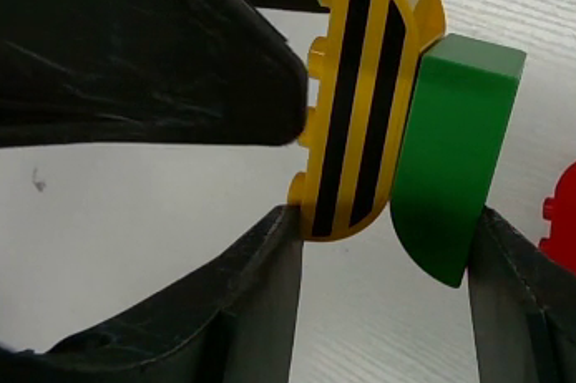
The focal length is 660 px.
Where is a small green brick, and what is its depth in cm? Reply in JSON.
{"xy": [467, 75], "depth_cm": 12.4}
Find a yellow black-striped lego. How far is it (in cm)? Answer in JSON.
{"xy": [385, 9], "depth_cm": 12.4}
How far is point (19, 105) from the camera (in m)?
0.088
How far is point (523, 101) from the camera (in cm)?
29.3
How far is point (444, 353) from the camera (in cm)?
29.1
